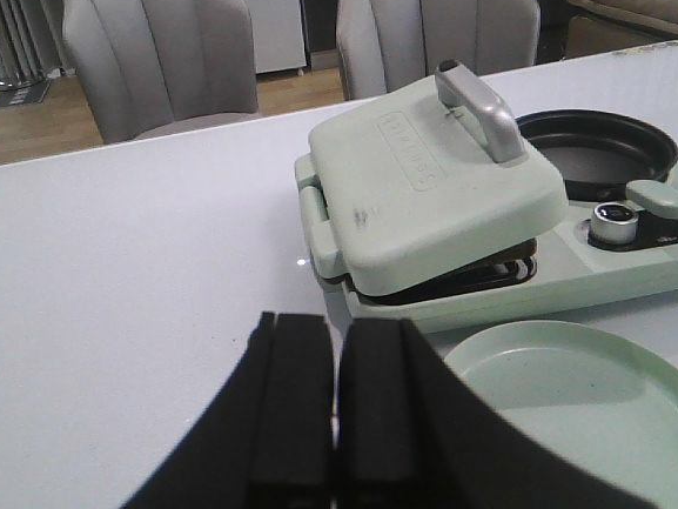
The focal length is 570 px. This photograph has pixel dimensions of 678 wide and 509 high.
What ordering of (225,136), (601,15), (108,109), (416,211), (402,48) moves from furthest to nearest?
(601,15)
(108,109)
(402,48)
(225,136)
(416,211)

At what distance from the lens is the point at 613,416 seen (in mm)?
391

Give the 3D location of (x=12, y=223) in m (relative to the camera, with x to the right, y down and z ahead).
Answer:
(-0.380, -0.036, 0.678)

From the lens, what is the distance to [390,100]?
565 mm

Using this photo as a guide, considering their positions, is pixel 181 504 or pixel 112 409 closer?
pixel 181 504

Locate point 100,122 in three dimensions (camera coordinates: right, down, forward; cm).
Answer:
(-62.6, -34.6, 150.9)

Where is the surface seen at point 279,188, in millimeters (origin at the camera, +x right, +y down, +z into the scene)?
(-73, -80, 699)

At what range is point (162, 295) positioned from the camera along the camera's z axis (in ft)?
1.797

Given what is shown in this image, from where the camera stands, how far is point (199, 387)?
0.451 metres

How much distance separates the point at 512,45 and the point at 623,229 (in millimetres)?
996

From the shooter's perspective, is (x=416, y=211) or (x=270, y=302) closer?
(x=416, y=211)

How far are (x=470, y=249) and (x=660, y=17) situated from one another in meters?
1.459

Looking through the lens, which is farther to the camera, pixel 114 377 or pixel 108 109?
pixel 108 109

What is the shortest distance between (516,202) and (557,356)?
0.128m

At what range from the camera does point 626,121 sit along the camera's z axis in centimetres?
59.0

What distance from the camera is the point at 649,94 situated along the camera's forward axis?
0.837 m

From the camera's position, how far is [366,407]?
89 mm

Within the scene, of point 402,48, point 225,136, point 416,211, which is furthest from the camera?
point 402,48

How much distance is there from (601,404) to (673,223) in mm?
170

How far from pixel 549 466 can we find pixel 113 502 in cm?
37.7

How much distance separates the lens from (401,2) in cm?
131.3

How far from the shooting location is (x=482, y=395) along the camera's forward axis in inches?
16.28

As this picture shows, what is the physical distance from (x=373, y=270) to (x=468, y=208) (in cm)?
7.9
